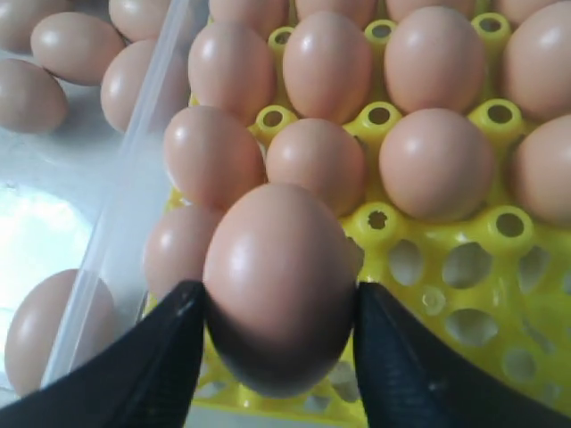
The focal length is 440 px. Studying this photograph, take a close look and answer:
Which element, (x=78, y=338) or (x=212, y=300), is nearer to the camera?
(x=212, y=300)

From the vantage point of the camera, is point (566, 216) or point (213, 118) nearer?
point (566, 216)

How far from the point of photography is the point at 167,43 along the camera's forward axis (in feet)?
0.731

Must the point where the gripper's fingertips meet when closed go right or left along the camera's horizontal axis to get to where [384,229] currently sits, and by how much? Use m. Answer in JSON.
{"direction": "right", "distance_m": 0.038}

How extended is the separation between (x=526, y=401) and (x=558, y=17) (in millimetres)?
157

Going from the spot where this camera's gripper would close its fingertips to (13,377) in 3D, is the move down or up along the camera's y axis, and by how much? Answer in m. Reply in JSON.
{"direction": "down", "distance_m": 0.045}

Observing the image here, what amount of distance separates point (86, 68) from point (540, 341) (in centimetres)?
26.3

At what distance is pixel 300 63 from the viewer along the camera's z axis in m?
0.190

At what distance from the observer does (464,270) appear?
16.6 centimetres

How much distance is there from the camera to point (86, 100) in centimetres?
29.1

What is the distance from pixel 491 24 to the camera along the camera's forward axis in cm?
20.3

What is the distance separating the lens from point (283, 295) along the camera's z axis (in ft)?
0.324

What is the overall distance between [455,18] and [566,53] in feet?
0.139

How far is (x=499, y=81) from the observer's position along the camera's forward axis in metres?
0.191

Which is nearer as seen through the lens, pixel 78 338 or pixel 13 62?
pixel 78 338

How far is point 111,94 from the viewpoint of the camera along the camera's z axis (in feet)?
0.785

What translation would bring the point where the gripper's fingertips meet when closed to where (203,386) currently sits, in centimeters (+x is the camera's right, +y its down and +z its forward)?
(-3.2, 4.6, 6.0)

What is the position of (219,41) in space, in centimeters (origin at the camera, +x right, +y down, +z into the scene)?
(-2.9, -6.9, 19.7)

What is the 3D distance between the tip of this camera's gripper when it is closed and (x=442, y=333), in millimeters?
71

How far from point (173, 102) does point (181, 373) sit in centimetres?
16.2

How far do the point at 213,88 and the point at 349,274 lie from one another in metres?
0.124

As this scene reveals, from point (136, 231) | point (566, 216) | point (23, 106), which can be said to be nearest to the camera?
point (566, 216)

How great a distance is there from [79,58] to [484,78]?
0.709ft

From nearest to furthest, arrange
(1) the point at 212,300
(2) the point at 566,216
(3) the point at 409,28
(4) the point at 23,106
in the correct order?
(1) the point at 212,300, (2) the point at 566,216, (3) the point at 409,28, (4) the point at 23,106

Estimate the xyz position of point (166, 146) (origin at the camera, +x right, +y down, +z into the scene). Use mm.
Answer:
(-49, -21, 184)

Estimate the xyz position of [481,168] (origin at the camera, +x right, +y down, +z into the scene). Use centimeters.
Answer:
(6.9, -0.9, 15.5)

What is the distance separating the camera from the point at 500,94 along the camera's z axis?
19.1cm
